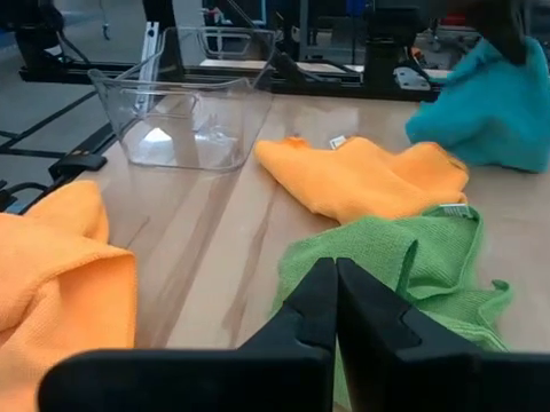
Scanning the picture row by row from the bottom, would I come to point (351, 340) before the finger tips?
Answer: Yes.
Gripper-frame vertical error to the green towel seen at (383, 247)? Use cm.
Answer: For the arm to point straight at the green towel seen at (383, 247), its up/down shift in the gripper's own frame is 3.7 cm down.
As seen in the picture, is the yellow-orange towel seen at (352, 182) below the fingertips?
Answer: No.
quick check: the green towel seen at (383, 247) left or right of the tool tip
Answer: Should be right.
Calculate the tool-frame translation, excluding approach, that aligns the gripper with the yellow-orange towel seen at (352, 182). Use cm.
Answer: Go 3.8 cm to the right and 4.8 cm down.
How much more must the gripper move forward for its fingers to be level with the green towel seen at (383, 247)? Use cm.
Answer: Looks like 8.8 cm.
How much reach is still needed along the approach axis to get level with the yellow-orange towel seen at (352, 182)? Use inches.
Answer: Around 9.8 in forward.
